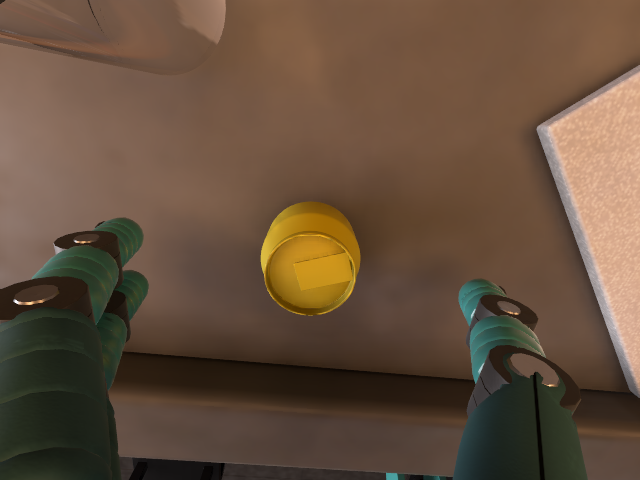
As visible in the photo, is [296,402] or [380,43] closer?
[380,43]

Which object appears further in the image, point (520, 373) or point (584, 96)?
point (584, 96)

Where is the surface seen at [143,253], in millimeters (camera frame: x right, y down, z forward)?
(-105, 8, 178)

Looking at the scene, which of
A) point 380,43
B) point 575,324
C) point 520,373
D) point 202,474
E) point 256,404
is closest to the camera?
point 520,373

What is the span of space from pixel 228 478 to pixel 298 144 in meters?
2.13

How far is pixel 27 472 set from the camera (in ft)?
0.11

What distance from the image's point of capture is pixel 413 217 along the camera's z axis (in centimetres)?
17.3

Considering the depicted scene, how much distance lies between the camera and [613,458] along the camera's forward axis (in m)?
0.20

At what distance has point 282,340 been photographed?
0.20m

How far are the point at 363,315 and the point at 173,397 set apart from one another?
12.5 centimetres

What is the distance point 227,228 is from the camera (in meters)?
0.17

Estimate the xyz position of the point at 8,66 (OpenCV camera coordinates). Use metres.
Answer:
(-0.147, -0.082, 0.142)

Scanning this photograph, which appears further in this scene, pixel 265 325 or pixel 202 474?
pixel 202 474

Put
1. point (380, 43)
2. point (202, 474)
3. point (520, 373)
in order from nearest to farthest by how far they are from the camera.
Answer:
point (520, 373), point (380, 43), point (202, 474)

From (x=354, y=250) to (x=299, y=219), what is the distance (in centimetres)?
2.8

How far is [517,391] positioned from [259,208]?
138 millimetres

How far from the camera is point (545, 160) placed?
0.532ft

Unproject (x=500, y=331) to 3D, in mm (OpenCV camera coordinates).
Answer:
(55, 28, 92)

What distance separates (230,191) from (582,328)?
0.808 ft

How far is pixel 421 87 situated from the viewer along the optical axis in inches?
5.84

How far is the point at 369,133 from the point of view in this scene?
15.6 cm

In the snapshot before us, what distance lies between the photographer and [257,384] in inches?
7.47

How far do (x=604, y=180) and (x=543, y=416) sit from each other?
0.509 ft
